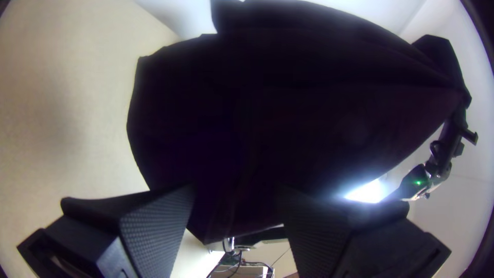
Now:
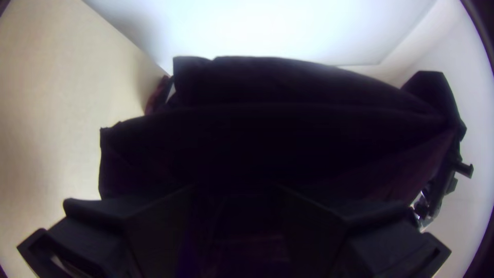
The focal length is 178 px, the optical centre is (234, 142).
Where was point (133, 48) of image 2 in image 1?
[172, 34]
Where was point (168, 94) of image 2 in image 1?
hidden
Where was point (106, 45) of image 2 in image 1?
[151, 31]
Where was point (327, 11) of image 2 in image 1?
out of view
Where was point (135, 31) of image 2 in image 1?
[168, 21]
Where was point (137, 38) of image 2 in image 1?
[170, 27]
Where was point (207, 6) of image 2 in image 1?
out of view
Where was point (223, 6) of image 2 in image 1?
out of view
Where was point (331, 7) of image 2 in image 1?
out of view
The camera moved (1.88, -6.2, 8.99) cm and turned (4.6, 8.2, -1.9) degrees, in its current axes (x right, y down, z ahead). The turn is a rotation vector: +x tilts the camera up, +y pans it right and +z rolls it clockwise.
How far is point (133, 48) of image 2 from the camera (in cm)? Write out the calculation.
Same point in image 1: (172, 34)
Lens distortion: too large to triangulate
Depth by eye ≈ 38.1 cm
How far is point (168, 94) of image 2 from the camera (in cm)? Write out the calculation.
Same point in image 1: hidden, so can't triangulate
Depth by eye ≈ 45.7 cm
